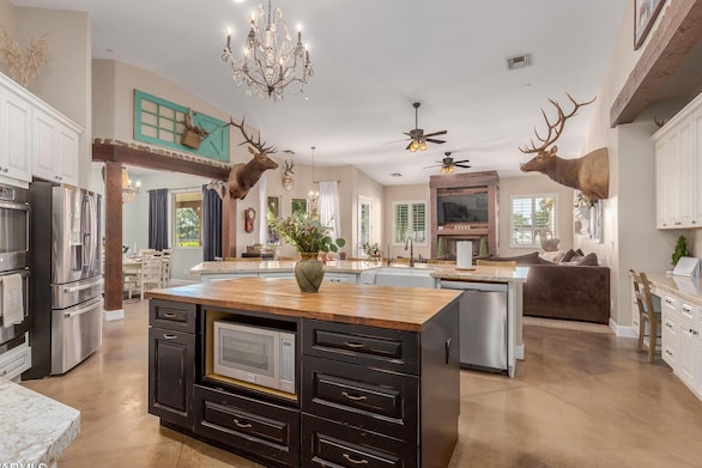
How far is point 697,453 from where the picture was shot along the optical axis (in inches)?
85.6

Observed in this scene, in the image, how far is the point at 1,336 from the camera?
2839 mm

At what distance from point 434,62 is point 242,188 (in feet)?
13.2

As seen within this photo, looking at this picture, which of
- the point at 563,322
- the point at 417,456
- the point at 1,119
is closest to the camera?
the point at 417,456

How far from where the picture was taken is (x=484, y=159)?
9259mm

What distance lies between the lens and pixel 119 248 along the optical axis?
18.1ft

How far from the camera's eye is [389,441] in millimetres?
1614

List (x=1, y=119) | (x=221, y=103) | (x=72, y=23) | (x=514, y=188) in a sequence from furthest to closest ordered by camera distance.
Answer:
(x=514, y=188)
(x=221, y=103)
(x=72, y=23)
(x=1, y=119)

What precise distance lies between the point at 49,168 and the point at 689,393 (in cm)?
577

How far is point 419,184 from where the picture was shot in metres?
12.2

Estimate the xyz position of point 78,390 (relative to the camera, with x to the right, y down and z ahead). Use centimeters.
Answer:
(-218, 126, 299)

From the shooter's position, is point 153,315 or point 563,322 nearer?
point 153,315

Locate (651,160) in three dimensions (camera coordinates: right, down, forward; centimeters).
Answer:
(349, -85, 445)

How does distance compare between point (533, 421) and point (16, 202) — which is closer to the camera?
point (533, 421)

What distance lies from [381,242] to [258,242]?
201 inches

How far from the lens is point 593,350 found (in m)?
4.09

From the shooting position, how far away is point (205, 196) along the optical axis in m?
8.31

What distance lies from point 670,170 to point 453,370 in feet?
11.6

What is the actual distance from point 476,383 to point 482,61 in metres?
3.82

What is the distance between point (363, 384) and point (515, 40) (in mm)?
4300

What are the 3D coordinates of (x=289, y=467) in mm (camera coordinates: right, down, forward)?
(-312, 1179, 1896)

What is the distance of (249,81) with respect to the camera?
3.31m

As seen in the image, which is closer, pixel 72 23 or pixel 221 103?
pixel 72 23
